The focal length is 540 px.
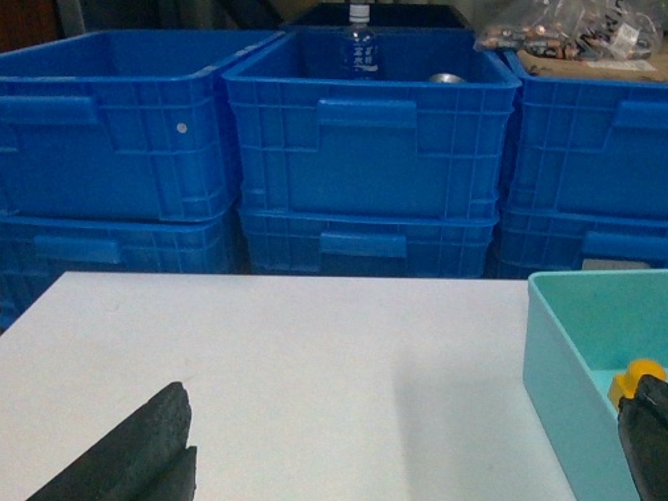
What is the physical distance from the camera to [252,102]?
586 millimetres

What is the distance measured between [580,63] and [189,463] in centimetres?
76.6

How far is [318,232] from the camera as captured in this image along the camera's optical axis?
649 mm

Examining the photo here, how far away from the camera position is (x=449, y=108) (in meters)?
0.560

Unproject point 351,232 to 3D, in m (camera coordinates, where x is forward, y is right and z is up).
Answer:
(0.641, 0.022, 0.021)

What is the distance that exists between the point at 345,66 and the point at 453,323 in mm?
512

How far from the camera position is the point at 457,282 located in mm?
598

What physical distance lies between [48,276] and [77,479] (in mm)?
677

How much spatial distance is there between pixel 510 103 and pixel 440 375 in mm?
294

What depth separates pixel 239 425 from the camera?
42.4cm

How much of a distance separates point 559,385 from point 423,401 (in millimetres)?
117

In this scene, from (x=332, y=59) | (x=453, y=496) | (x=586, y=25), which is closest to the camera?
(x=453, y=496)

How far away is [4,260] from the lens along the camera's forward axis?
0.673 metres

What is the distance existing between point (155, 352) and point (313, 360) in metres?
0.150

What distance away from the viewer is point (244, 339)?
0.523 meters

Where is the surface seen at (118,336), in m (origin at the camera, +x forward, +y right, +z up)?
(0.531, -0.210, -0.085)

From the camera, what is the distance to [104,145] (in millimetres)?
583

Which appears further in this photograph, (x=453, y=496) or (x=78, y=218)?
(x=78, y=218)

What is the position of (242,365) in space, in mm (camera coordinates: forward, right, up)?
(489, -83, -106)

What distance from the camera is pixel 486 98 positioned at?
55.1 centimetres

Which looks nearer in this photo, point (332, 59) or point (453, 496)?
point (453, 496)

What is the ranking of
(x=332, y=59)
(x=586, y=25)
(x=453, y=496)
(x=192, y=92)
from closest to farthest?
1. (x=453, y=496)
2. (x=192, y=92)
3. (x=586, y=25)
4. (x=332, y=59)
